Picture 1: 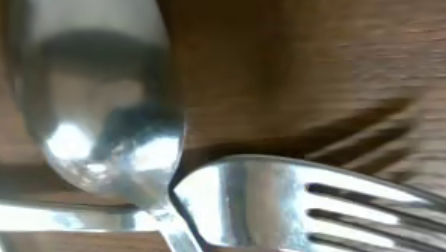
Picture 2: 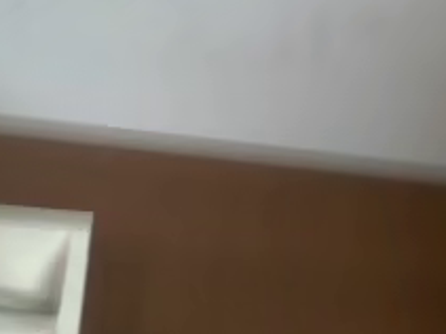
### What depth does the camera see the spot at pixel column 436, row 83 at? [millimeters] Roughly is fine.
765 mm

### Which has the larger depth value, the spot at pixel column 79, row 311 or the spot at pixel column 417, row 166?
The spot at pixel column 417, row 166

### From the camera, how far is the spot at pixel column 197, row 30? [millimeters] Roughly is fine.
712 mm

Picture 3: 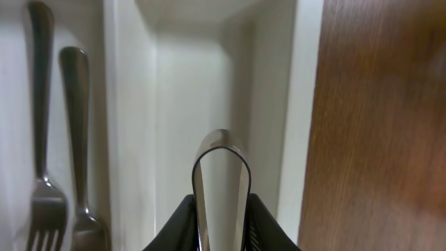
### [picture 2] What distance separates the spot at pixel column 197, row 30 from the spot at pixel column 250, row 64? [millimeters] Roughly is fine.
70 mm

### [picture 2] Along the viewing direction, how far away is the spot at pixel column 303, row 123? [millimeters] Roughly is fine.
798 mm

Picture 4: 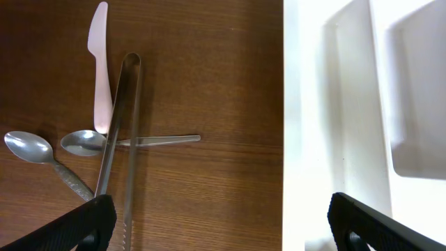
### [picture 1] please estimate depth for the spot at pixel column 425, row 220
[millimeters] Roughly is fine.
122 mm

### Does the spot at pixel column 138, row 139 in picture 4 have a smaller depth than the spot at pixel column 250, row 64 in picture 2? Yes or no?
Yes

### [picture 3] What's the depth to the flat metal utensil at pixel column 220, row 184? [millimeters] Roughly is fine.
181 mm

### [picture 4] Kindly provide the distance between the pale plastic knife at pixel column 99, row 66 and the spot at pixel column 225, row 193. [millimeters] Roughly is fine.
206 mm

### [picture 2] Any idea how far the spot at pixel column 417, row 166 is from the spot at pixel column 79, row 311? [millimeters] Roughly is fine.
457 mm

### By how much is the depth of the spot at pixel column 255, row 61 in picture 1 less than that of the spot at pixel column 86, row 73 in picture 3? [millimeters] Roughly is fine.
40 mm

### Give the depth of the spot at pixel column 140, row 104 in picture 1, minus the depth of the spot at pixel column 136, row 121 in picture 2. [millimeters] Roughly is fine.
-687 mm

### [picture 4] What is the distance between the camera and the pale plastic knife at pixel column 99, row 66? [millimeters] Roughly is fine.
265 mm

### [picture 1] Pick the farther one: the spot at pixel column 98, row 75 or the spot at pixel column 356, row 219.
The spot at pixel column 356, row 219

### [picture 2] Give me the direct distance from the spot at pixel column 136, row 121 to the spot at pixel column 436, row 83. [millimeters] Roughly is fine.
323 mm

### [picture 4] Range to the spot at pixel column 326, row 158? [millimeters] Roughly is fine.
242 mm

